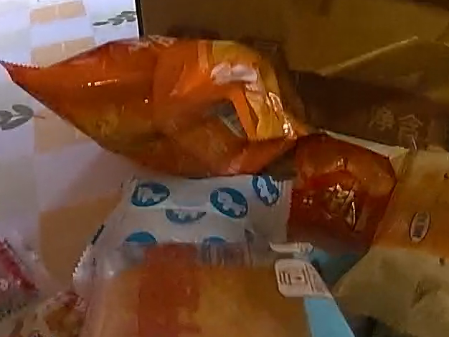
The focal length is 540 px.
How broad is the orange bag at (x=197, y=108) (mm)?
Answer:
I'd put it at 57 millimeters.
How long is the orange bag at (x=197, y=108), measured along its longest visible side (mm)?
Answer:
Roughly 112 millimeters at its longest.
